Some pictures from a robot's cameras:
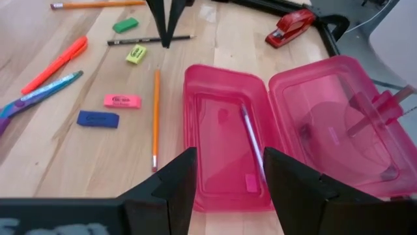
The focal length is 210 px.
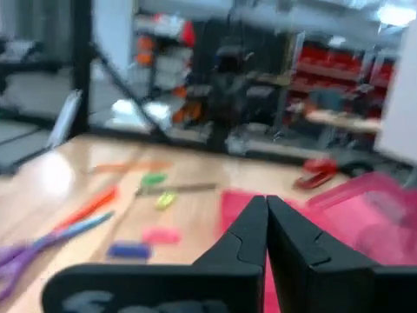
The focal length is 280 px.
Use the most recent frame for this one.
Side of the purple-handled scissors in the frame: left.
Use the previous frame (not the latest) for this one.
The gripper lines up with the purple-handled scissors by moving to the left.
